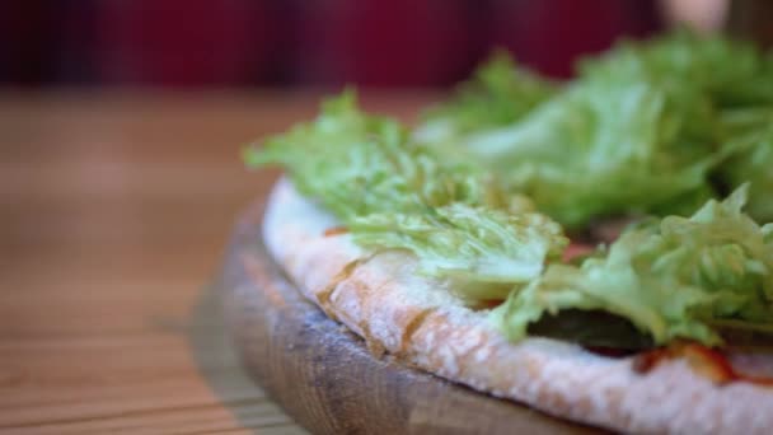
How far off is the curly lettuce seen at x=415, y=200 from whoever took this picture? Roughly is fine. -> 390 millimetres
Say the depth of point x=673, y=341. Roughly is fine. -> 319 millimetres
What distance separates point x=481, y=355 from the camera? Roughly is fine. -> 326 millimetres
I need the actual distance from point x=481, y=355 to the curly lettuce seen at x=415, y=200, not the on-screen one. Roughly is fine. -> 75 millimetres
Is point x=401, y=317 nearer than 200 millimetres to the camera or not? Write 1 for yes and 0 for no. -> 0
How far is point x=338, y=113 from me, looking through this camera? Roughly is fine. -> 465 millimetres
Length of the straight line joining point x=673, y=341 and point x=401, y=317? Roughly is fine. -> 67 millimetres
